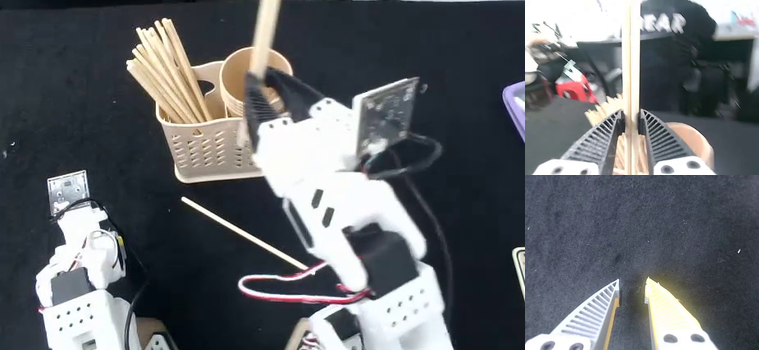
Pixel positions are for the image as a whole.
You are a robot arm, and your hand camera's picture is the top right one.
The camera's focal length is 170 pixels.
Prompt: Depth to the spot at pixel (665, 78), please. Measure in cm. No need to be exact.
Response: 73 centimetres

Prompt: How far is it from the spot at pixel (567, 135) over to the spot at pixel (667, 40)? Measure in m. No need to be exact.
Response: 0.48 metres

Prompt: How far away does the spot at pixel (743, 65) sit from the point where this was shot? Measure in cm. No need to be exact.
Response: 147 centimetres

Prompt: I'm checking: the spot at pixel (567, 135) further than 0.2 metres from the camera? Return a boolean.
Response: True

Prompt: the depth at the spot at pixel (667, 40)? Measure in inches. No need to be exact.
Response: 25 inches

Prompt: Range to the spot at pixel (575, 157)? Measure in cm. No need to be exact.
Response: 8 centimetres

